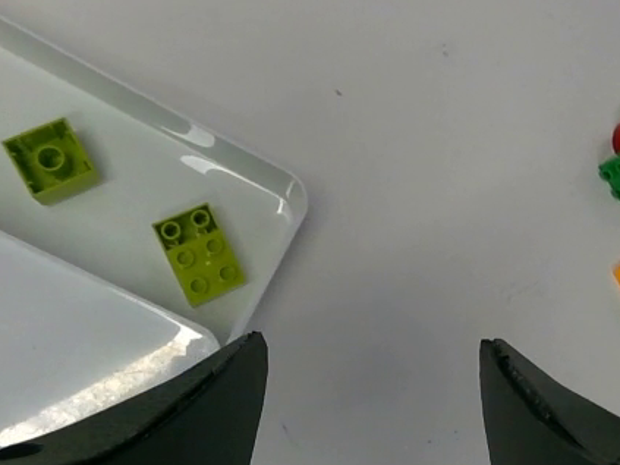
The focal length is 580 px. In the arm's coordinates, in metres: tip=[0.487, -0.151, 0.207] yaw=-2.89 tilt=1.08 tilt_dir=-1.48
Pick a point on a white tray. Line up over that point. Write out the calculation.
White tray: pixel (3, 81)
Spot straight below the gripper: (295, 364)
Error right in the picture ≈ -0.161 m
Error up in the picture ≈ 0.146 m
Picture right, in the arm's axes = (cos(yaw), sin(yaw)) = (cos(-2.89), sin(-2.89)) = (-0.969, -0.249)
Picture up, in the arm's axes = (-sin(yaw), cos(yaw)) = (0.249, -0.969)
Move = error right × picture right + error up × picture up = -0.161 × (-0.969, -0.249) + 0.146 × (0.249, -0.969) = (0.192, -0.101) m
Goal = tip + move = (0.487, -0.151) + (0.192, -0.101) = (0.679, -0.252) m
Length of the move = √(0.192² + (-0.101)²) = 0.217 m
Lined up before moving (within 0.02 m)? 0.217 ≥ 0.02, so no
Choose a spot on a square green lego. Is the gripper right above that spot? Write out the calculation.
Square green lego: pixel (205, 264)
Spot straight below the gripper: (295, 364)
Error right in the picture ≈ -0.051 m
Error up in the picture ≈ 0.051 m
Picture right, in the arm's axes = (cos(yaw), sin(yaw)) = (cos(-2.89), sin(-2.89)) = (-0.969, -0.249)
Picture up, in the arm's axes = (-sin(yaw), cos(yaw)) = (0.249, -0.969)
Move = error right × picture right + error up × picture up = -0.051 × (-0.969, -0.249) + 0.051 × (0.249, -0.969) = (0.062, -0.037) m
Goal = tip + move = (0.487, -0.151) + (0.062, -0.037) = (0.549, -0.188) m
Length of the move = √(0.062² + (-0.037)²) = 0.072 m
Lined up (within 0.02 m)? 0.072 ≥ 0.02, so no
